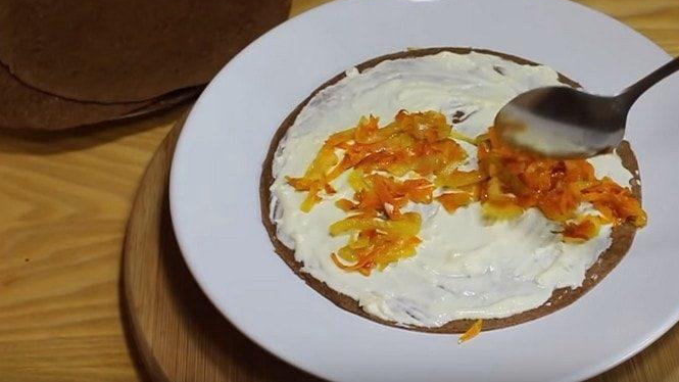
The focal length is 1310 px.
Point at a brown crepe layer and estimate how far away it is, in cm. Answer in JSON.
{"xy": [458, 324], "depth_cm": 57.7}
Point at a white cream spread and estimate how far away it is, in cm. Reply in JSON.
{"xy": [454, 239], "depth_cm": 60.5}
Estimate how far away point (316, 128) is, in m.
0.66
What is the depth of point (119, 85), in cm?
71.9
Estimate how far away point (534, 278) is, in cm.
59.2
